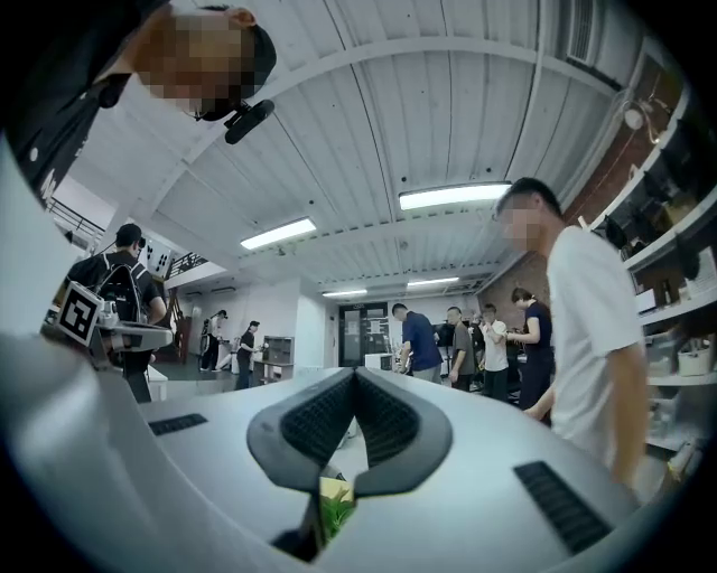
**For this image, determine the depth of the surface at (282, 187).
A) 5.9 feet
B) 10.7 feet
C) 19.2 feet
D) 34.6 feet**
A) 5.9 feet

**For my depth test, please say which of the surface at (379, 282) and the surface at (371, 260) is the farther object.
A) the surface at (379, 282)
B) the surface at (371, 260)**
A) the surface at (379, 282)

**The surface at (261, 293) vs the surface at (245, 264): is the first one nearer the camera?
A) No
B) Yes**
A) No

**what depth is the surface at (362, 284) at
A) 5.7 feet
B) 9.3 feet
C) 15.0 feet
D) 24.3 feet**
C) 15.0 feet

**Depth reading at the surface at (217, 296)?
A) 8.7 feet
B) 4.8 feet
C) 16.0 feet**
C) 16.0 feet

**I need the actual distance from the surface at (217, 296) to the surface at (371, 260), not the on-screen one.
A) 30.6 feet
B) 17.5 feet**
B) 17.5 feet

